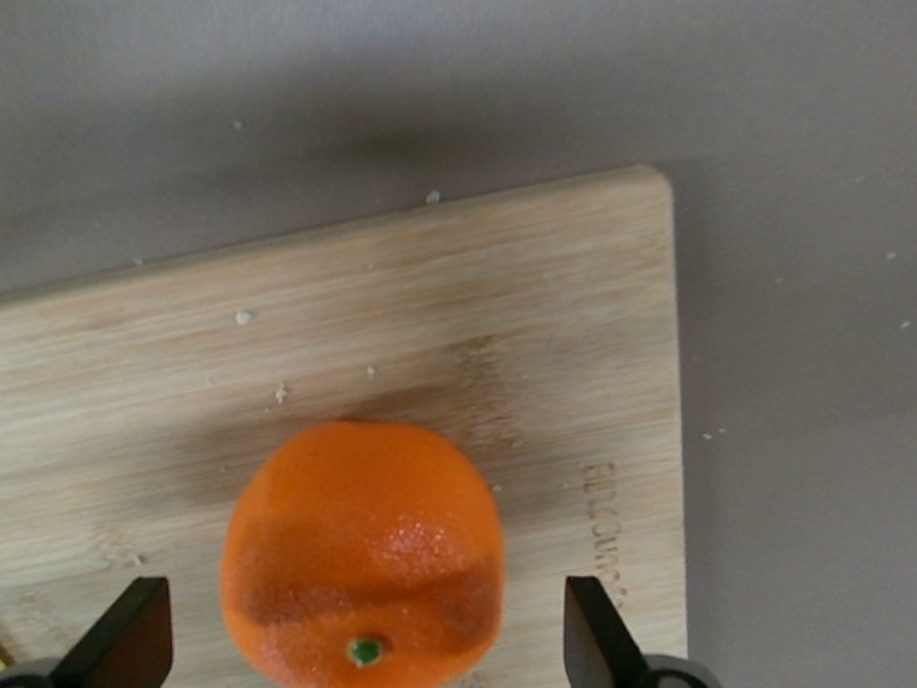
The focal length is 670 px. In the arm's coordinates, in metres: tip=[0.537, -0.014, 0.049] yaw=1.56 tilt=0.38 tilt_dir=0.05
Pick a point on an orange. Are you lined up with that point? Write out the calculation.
Orange: pixel (362, 580)
Where the gripper would land: (369, 591)
Gap right in the picture ≈ 0.000 m
Gap up in the picture ≈ 0.016 m
Picture right, in the arm's axes = (cos(yaw), sin(yaw)) = (cos(1.56), sin(1.56)) = (0.011, 1.000)
Picture up, in the arm's axes = (-sin(yaw), cos(yaw)) = (-1.000, 0.011)
Move = gap right × picture right + gap up × picture up = 0.000 × (0.011, 1.000) + 0.016 × (-1.000, 0.011) = (-0.016, 0.000) m
Goal = tip + move = (0.537, -0.014) + (-0.016, 0.000) = (0.521, -0.014) m
Distance to move = √((-0.016)² + 0.000²) = 0.016 m
Lined up (within 0.02 m)? 0.016 < 0.02, so yes
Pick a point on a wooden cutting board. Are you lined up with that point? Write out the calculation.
Wooden cutting board: pixel (71, 436)
Where the gripper would land: (369, 591)
Gap right in the picture ≈ -0.085 m
Gap up in the picture ≈ 0.021 m
Picture right, in the arm's axes = (cos(yaw), sin(yaw)) = (cos(1.56), sin(1.56)) = (0.011, 1.000)
Picture up, in the arm's axes = (-sin(yaw), cos(yaw)) = (-1.000, 0.011)
Move = gap right × picture right + gap up × picture up = -0.085 × (0.011, 1.000) + 0.021 × (-1.000, 0.011) = (-0.022, -0.085) m
Goal = tip + move = (0.537, -0.014) + (-0.022, -0.085) = (0.515, -0.099) m
Distance to move = √((-0.022)² + (-0.085)²) = 0.088 m
Lined up (within 0.02 m)? 0.088 ≥ 0.02, so no
